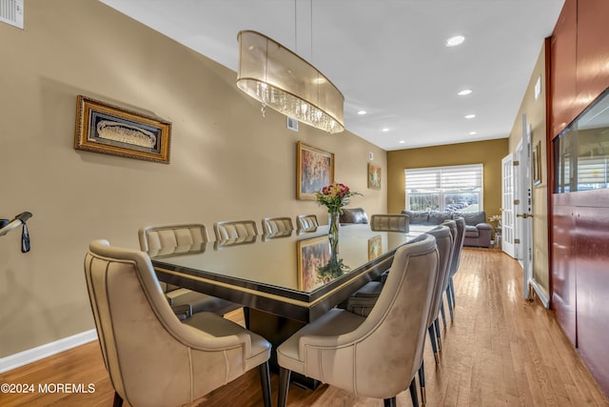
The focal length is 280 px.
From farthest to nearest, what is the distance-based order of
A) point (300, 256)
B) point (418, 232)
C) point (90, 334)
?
1. point (418, 232)
2. point (90, 334)
3. point (300, 256)

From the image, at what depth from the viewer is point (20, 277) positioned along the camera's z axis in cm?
192

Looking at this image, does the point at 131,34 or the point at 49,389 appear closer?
the point at 49,389

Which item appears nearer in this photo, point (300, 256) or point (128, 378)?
point (128, 378)

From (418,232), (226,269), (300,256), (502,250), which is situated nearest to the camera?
(226,269)

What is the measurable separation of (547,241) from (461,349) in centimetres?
167

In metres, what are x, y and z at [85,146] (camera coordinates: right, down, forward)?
(-1.70, -0.44, 2.18)

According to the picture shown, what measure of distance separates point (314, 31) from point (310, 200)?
8.77 feet

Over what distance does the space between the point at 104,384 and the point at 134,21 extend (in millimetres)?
2845

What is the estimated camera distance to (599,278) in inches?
64.3

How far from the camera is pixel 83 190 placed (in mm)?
2195

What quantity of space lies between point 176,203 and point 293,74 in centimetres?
175

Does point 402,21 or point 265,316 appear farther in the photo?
point 402,21

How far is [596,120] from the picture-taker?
5.50 feet

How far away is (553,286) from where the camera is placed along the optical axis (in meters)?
2.74

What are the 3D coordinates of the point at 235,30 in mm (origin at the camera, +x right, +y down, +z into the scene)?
(-655, -1634, 2664)

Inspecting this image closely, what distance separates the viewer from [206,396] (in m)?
1.56

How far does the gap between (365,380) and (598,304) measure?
5.31 feet

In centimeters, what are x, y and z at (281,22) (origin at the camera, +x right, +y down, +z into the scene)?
(-21, -164, 254)

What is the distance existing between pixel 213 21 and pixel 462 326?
3490mm

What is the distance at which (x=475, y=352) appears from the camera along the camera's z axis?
2.03 metres

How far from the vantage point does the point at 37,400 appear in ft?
5.09

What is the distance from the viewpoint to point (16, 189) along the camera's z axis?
1.89m
